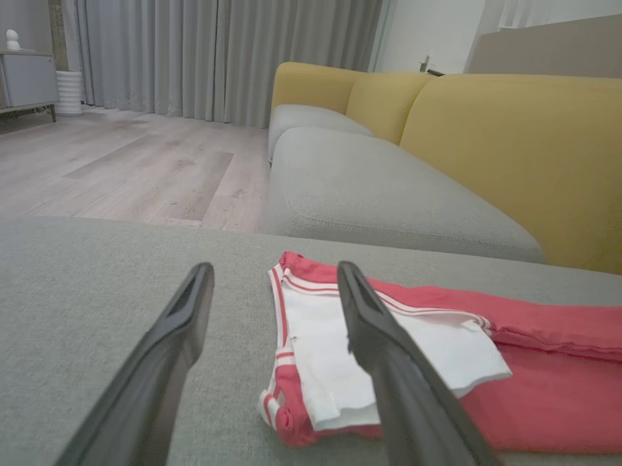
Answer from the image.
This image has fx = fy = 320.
Input: Quick one: depth of the point at <520, 204> (m)? Just the number.
Output: 0.85
Input: What's the distance to the point at <214, 88> from the camera position (m)? Just the number.
Output: 3.37
Input: How far is the point at <578, 79> from the point at <613, 201> (m)? Just the number.
Output: 0.36
Input: I want to know how far the point at <613, 201> is from the camera. Answer in m. Just the number.
Output: 0.65
Input: Say the depth of the point at <174, 200>. Answer in m. Just the number.
Output: 1.37
Input: Tell me the distance from the viewpoint to the point at <578, 79>. Answer in m. Just the number.
Output: 0.82
Input: Depth reading at the point at <367, 97> (m)? Just the number.
Output: 2.21
